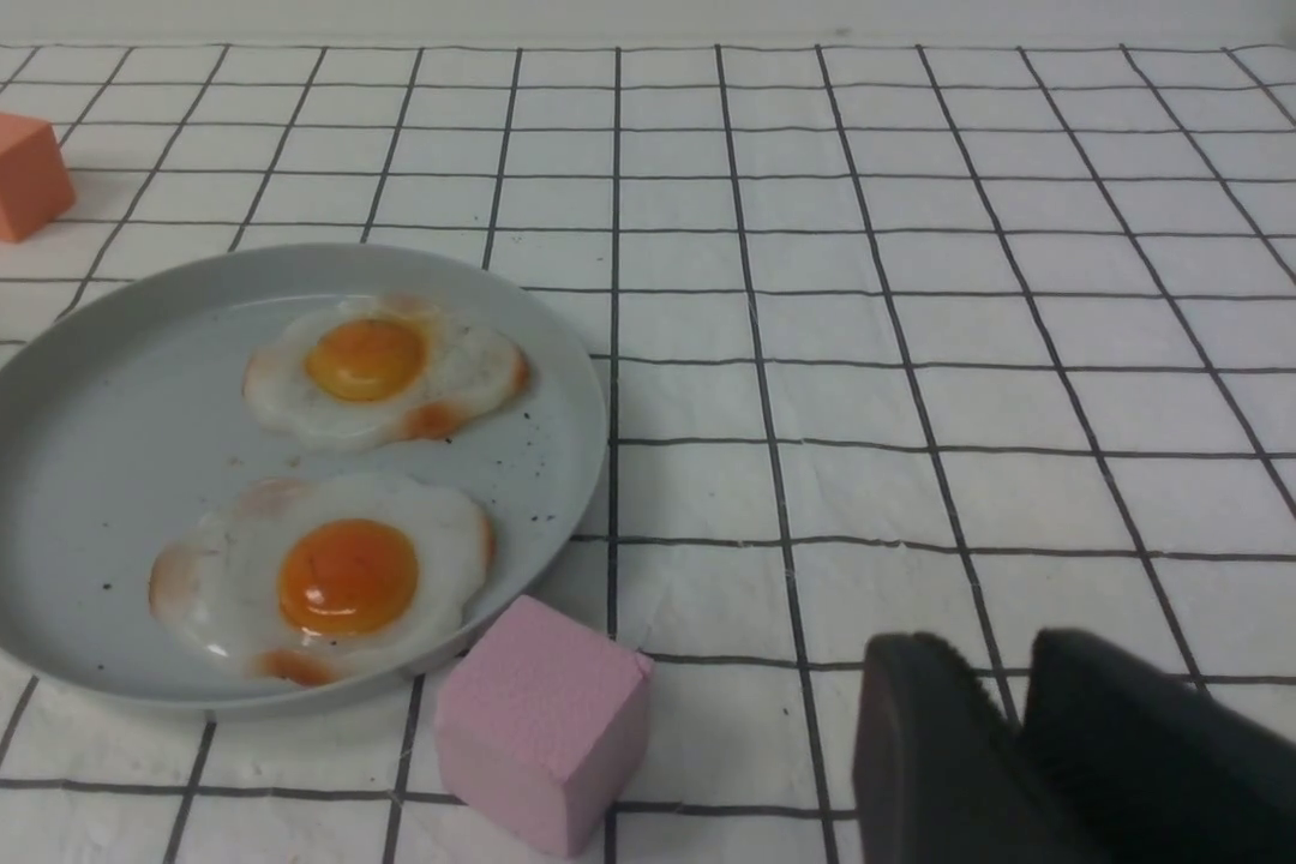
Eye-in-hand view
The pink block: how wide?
Best guess: 0.047 m.
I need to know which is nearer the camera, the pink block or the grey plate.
The pink block, by the look of it.
